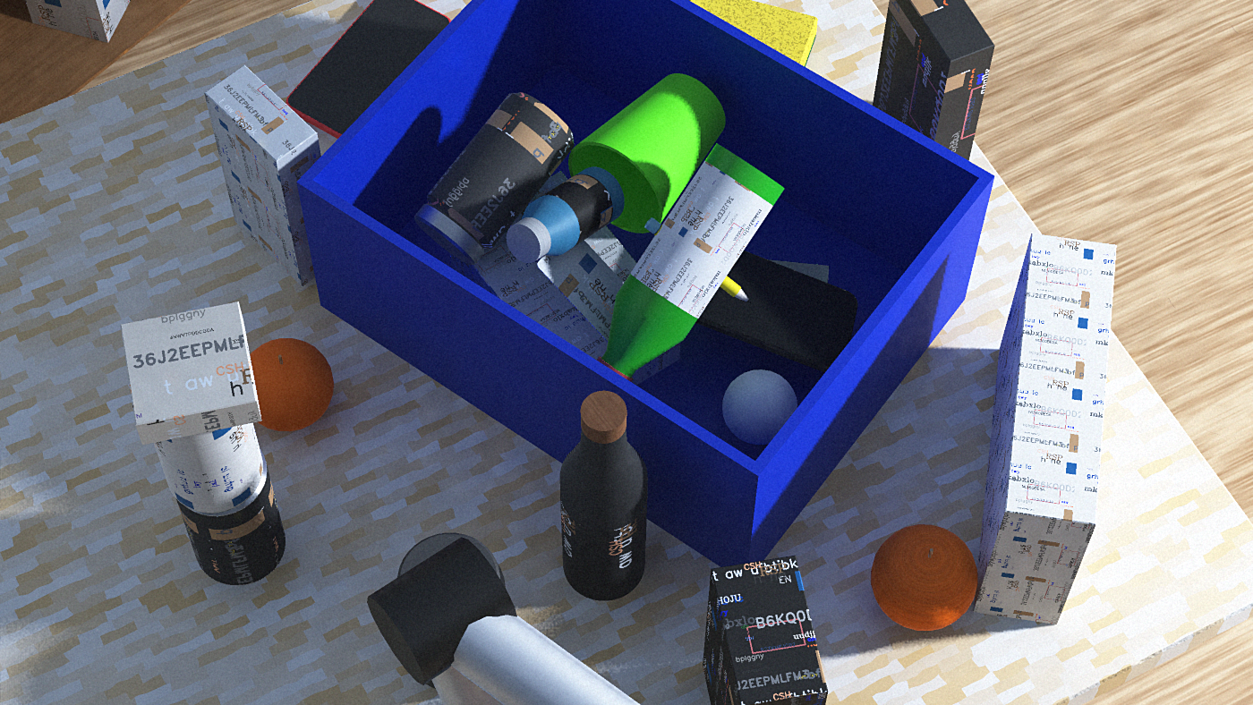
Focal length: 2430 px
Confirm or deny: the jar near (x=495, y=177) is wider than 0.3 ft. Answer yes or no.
no

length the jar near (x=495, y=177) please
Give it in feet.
approx. 0.4 ft

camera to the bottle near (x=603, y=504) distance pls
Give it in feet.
approx. 5.4 ft

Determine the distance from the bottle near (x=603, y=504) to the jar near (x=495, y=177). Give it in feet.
approx. 0.9 ft

